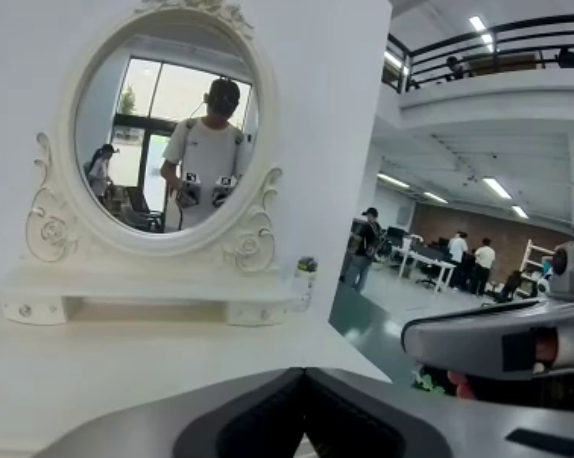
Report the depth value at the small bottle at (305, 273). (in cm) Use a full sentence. Relative to the camera, the small bottle at (305, 273) sits at a depth of 67 cm.
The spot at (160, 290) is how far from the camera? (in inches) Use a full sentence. The range from the camera to the spot at (160, 290) is 18 in.
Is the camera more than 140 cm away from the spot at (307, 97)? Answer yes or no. No
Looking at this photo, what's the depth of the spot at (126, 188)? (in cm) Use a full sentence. The distance between the lens and the spot at (126, 188) is 51 cm.
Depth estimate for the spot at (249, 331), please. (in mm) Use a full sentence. The spot at (249, 331) lies at roughly 527 mm from the camera.
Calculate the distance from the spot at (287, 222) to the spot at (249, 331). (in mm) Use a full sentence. As the crow flies, the spot at (287, 222) to the spot at (249, 331) is 325 mm.
